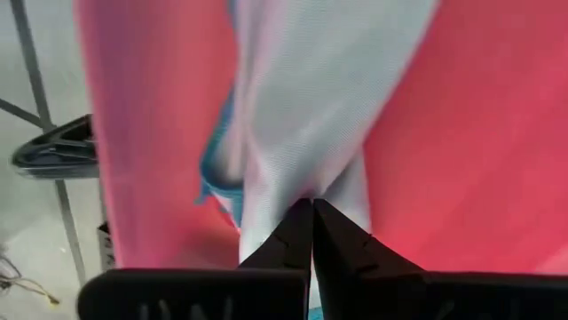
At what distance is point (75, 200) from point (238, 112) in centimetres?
199.4

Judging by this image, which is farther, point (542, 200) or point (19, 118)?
point (19, 118)

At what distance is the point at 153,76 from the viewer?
12.4 centimetres

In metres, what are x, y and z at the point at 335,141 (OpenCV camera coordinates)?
(0.020, -0.008, 0.114)

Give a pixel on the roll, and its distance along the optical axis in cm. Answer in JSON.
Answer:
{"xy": [310, 106], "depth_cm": 11.0}

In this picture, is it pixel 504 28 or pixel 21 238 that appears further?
pixel 21 238

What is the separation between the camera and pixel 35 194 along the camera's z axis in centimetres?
178.5

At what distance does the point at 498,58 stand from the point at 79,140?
20.2 cm

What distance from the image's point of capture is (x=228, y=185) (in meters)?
0.138

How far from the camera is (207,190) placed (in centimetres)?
15.2

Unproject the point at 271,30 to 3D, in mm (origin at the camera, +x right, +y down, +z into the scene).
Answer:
(-5, -47, 102)

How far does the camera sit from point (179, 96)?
129mm

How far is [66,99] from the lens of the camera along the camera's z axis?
126.6cm

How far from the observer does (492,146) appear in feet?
0.379

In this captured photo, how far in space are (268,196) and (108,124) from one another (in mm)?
79

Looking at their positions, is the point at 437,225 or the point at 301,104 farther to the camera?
the point at 437,225

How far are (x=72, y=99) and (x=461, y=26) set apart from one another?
154.4cm

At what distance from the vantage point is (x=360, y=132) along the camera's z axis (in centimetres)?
11.5
